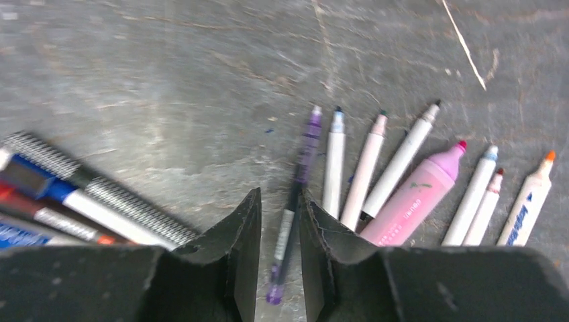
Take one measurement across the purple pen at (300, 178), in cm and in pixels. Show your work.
Real size ≈ 12.4 cm
Edge pixels: (270, 303), (318, 106)
Apparent size = √((318 - 270)² + (303 - 106)²) = 203 px
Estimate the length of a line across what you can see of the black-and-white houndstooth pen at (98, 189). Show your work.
Real size ≈ 1.2 cm
Edge pixels: (94, 198), (105, 178)
Apparent size = √((105 - 94)² + (198 - 178)²) = 23 px
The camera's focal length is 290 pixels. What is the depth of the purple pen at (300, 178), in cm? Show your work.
Depth = focal length · real size / apparent size = 290 · 12.4 / 203 = 17.7 cm
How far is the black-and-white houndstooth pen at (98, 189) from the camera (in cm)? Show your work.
Depth = focal length · real size / apparent size = 290 · 1.2 / 23 = 15.1 cm
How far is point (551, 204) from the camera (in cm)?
19.7
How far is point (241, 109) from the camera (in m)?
0.167
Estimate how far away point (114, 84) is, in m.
0.158
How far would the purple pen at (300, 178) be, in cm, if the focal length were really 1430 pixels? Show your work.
Depth = focal length · real size / apparent size = 1430 · 12.4 / 203 = 87.3 cm
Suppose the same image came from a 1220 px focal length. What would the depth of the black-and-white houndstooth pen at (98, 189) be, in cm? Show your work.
Depth = focal length · real size / apparent size = 1220 · 1.2 / 23 = 63.7 cm
